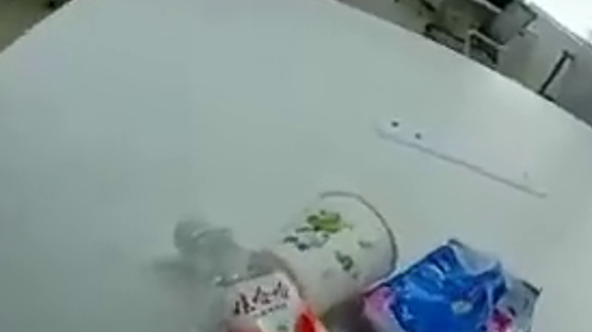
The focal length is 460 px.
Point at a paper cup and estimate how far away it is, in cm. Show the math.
Position in the image: (335, 249)
Edges: (301, 211), (368, 285)
Size in pixels = sqrt((368 - 301)^2 + (285 - 211)^2) = 100 px
True size: about 6.2 cm
Depth = focal length * true size / size in pixels = 460 * 6.2 / 100 = 28.5 cm
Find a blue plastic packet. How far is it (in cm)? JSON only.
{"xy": [452, 309], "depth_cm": 32.8}
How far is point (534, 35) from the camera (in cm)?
338.3
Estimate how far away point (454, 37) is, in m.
3.32
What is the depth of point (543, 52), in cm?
351.5
